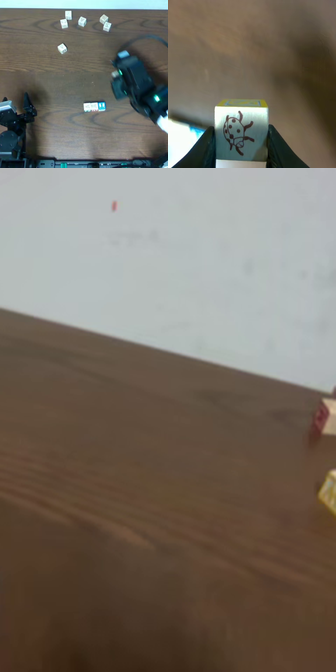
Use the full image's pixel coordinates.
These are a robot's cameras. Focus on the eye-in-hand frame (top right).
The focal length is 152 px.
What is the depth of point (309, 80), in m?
0.309
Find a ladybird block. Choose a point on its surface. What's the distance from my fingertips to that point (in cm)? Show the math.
Where the fingertips would meet: at (238, 138), depth ≈ 9.5 cm
Ladybird block: at (241, 133), depth ≈ 8.4 cm
Ahead = object depth - fingertip depth = 8.4 - 9.5 = -1.1 cm
Right of the fingertips ≈ 0.2 cm
Down from the fingertips ≈ -0.7 cm
Distance = √(ahead² + right² + down²) = √((-1.1)² + 0.2² + (-0.7)²) = 1.3 cm
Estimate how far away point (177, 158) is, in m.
0.276
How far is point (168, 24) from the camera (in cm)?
32.7
